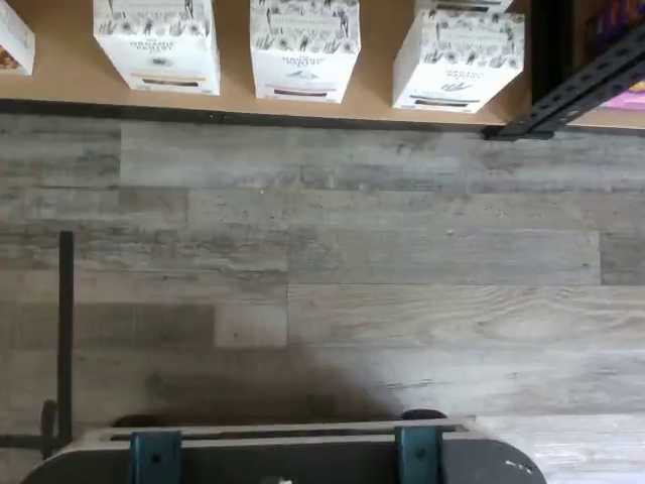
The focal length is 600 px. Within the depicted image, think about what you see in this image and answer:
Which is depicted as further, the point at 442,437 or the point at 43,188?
the point at 43,188

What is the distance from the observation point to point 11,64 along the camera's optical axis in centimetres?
79.3

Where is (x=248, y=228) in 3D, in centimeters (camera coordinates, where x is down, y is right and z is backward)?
(-3.7, -12.4, -90.7)

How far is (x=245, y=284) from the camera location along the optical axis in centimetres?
90.1

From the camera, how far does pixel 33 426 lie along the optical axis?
0.865 meters

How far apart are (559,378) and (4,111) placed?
914 millimetres

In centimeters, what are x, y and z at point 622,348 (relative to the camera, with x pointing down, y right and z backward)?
(14.8, 45.4, -95.4)

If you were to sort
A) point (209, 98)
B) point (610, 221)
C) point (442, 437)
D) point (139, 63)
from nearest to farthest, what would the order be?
point (442, 437)
point (139, 63)
point (209, 98)
point (610, 221)

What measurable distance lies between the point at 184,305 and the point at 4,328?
252 millimetres

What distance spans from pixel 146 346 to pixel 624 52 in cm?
71.1

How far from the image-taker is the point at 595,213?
3.157 ft

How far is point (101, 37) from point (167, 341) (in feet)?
1.387

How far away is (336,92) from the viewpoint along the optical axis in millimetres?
815

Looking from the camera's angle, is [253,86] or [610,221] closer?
[253,86]

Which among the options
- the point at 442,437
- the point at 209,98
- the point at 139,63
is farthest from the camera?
the point at 209,98

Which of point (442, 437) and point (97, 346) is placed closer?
point (442, 437)

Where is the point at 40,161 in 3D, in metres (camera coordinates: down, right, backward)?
(-0.132, -0.420, -0.886)

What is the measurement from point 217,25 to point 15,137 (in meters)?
0.334

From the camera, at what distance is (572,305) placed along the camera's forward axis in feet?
3.116

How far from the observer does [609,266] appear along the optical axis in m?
0.960

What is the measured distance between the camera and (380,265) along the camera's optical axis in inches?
36.27

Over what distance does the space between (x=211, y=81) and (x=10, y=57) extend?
0.827ft

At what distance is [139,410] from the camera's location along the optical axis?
0.878m
